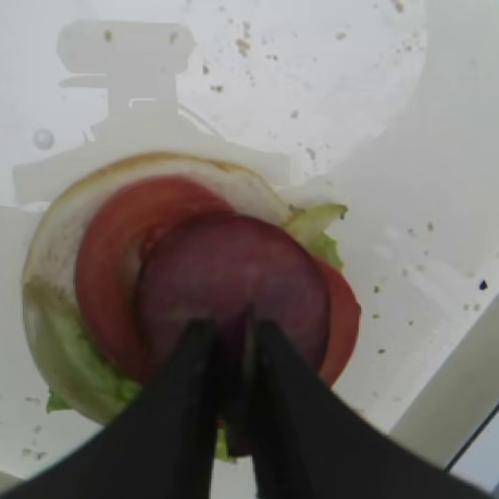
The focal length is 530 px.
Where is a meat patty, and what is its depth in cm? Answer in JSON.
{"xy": [231, 278], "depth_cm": 14.6}
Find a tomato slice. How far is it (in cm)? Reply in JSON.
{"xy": [107, 251], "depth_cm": 15.0}
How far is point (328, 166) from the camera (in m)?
0.180
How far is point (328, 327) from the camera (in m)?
0.155
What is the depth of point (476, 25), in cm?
17.3
